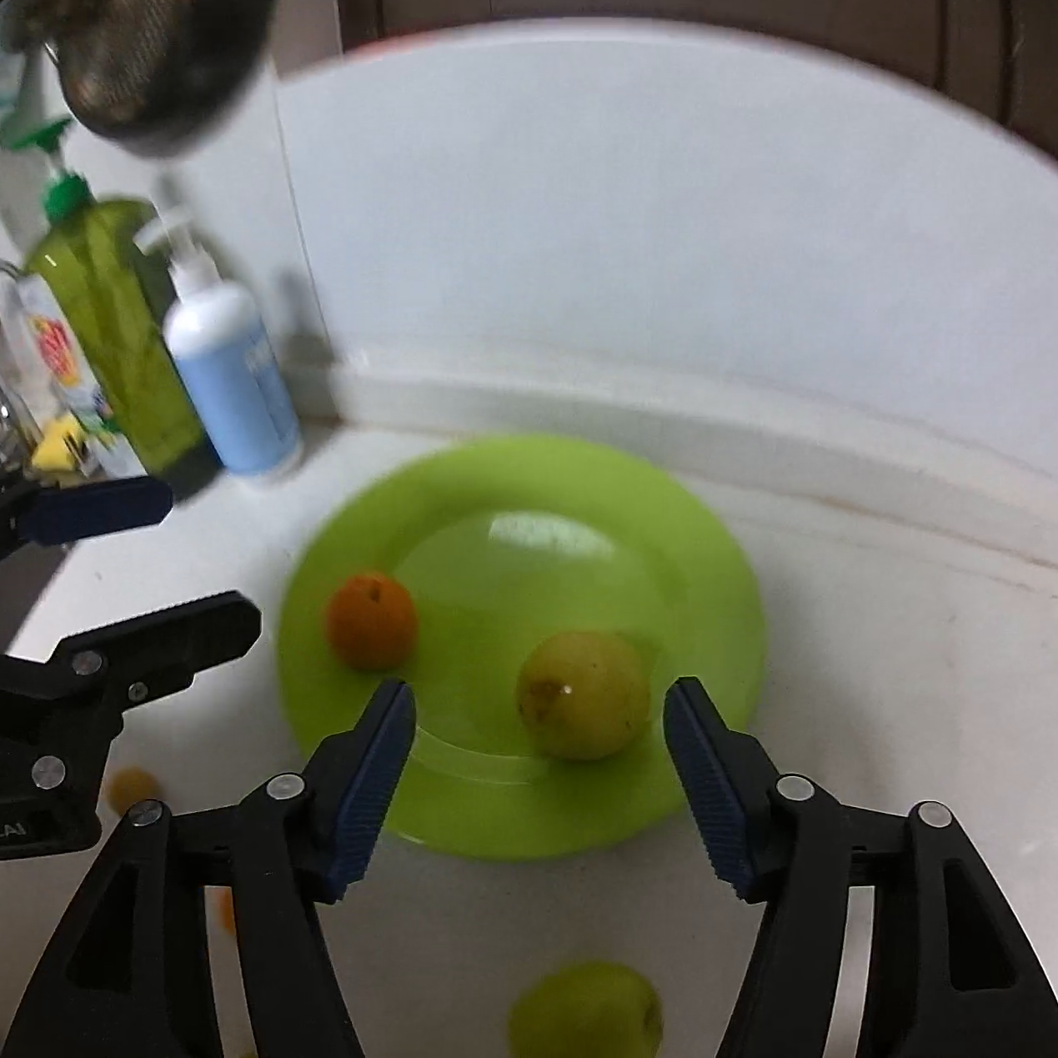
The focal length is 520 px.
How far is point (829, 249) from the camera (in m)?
0.19
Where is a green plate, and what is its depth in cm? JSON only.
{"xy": [515, 540], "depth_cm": 26.3}
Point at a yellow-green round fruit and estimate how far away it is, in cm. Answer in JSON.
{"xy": [584, 702], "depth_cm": 16.2}
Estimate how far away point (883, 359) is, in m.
0.22
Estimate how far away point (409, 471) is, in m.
0.28
